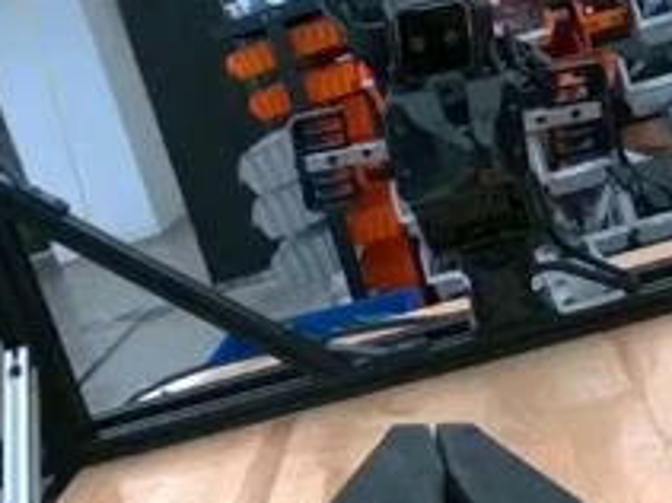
(1) Guess how far point (211, 205) is from the lens.
Solution: Somewhere near 183.5 inches.
(2) Does point (208, 243) lie farther from the camera than point (546, 329)?
Solution: yes
(3) From the camera's point of view, is point (380, 11) or point (176, 39) farther away?
Solution: Probably point (176, 39).
(4) Depth check: which is nearer the camera, point (23, 284) or point (498, 144)?
Solution: Looks like point (498, 144).
